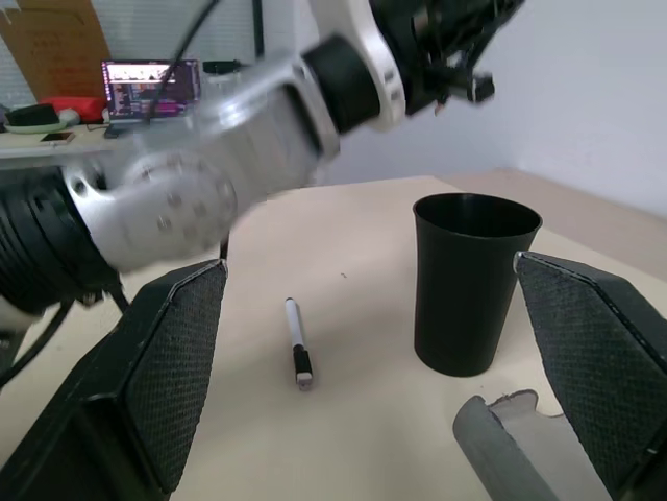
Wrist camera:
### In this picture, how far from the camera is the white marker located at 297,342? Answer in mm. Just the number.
310

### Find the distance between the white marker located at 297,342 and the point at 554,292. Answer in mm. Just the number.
243

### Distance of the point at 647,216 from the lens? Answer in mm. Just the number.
567

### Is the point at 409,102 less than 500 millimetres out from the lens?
Yes

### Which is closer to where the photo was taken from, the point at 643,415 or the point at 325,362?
point at 643,415

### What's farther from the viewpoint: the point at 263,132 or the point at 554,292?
point at 263,132

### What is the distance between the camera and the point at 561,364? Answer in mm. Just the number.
83

